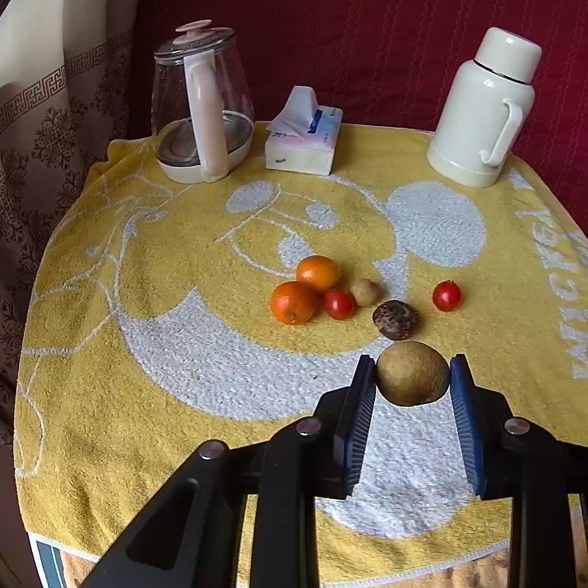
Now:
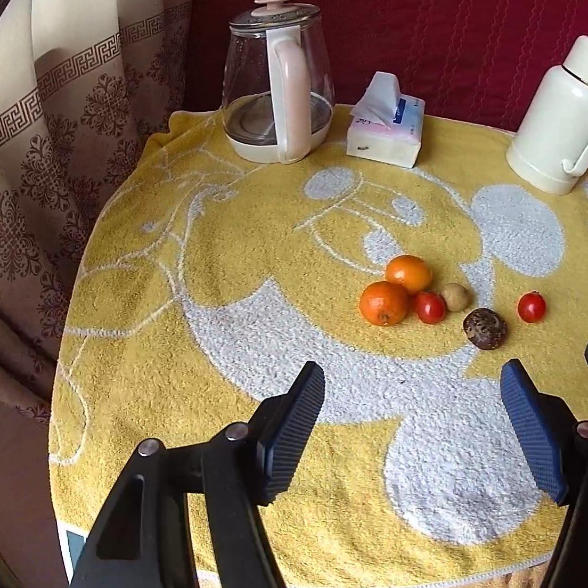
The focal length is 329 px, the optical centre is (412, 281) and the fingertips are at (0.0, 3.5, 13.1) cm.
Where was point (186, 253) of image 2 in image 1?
[121, 272]
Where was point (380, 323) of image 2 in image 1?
[289, 322]
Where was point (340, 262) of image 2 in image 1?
[256, 269]
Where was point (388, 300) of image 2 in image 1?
[294, 298]
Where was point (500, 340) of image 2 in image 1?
[410, 329]
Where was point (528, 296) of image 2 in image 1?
[441, 285]
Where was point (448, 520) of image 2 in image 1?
[372, 513]
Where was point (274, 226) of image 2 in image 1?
[197, 240]
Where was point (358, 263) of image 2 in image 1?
[273, 269]
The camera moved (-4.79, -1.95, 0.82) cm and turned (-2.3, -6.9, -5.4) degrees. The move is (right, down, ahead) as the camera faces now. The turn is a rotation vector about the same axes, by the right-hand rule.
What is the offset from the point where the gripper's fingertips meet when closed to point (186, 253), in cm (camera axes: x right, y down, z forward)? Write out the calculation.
Same point in image 1: (121, 272)
Lens distortion: too large to triangulate
Estimated depth ≈ 26.8 cm
Right of the camera ≈ -22.3 cm
Down from the camera ≈ -2.7 cm
From the fingertips = (right, down, depth) - fingertips = (-22.3, -2.7, 26.8) - (0.0, 3.5, 13.1) = (-22.3, -6.2, 13.7) cm
Would the fingertips close on that exact spot? no
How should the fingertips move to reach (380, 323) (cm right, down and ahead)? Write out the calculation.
Same point in image 1: (289, 322)
Lens distortion: too large to triangulate
Estimated depth ≈ 26.8 cm
Right of the camera = (x - centre x) · depth / focal length = (380 - 412) · 26.8 / 329 = -2.6 cm
Down from the camera = (y - centre y) · depth / focal length = (323 - 281) · 26.8 / 329 = 3.4 cm
From the fingertips = (right, down, depth) - fingertips = (-2.6, 3.4, 26.8) - (0.0, 3.5, 13.1) = (-2.6, -0.1, 13.7) cm
Would the fingertips close on that exact spot? no
